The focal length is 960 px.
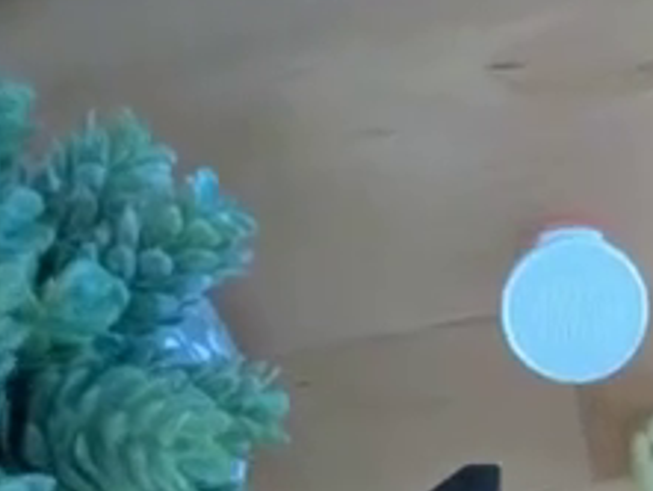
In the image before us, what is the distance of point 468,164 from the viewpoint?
0.227 metres

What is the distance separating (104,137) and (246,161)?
6.4 cm

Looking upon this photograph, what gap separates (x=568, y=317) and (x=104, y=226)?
0.255 ft

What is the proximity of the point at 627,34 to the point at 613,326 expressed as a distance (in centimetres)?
8.3

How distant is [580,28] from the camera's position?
0.216m

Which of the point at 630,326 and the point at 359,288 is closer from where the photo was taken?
the point at 630,326

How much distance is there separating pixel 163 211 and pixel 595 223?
10.6 cm

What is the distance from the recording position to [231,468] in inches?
5.60

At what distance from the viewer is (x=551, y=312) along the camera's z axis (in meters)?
0.166

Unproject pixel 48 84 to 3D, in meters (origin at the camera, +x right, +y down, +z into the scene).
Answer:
(-0.062, -0.036, 0.247)

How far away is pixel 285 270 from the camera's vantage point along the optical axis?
0.240 meters

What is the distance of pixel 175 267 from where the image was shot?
0.163 meters

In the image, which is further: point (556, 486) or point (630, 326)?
point (556, 486)

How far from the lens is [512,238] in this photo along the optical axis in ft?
0.743

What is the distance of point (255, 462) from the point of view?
9.76 inches

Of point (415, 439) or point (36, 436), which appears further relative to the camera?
point (415, 439)

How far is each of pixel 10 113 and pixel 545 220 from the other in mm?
120

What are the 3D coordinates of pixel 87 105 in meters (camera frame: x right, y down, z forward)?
(-0.054, -0.032, 0.246)

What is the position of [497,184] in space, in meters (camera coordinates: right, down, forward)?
(0.041, -0.014, 0.226)

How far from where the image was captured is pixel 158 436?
0.446 feet

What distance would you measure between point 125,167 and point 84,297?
0.029 metres
